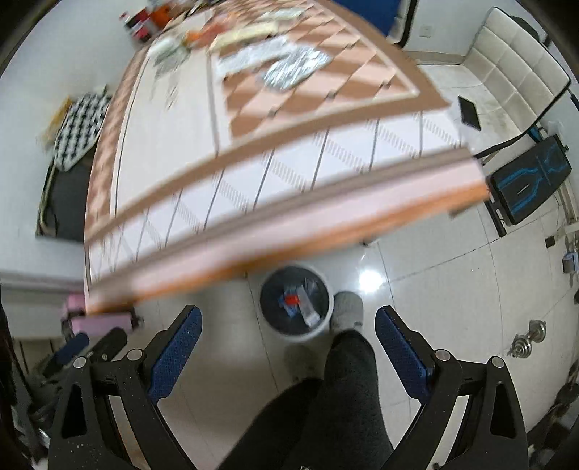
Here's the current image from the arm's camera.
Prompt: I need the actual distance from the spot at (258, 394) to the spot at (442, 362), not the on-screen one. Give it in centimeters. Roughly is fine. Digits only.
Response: 111

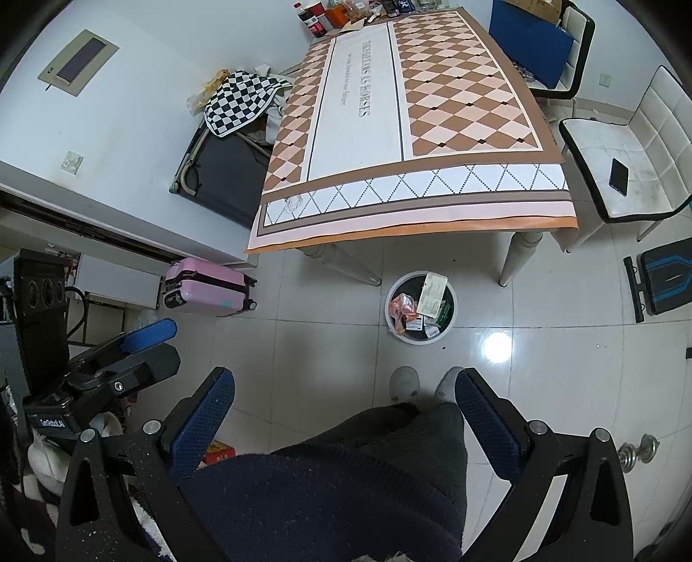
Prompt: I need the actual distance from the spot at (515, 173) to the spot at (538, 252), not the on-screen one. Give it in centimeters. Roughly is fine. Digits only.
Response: 78

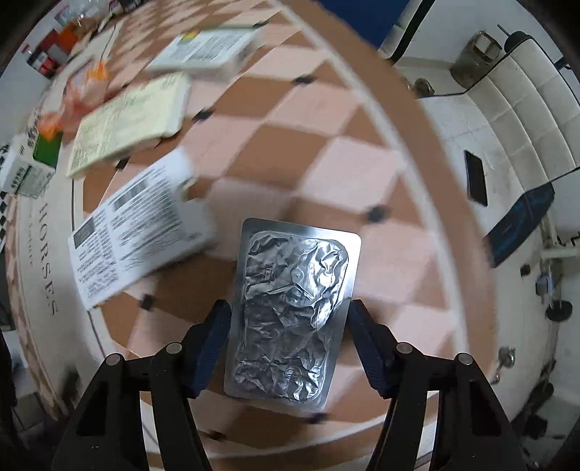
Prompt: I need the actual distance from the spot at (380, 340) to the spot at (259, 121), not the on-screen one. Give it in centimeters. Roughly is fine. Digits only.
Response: 15

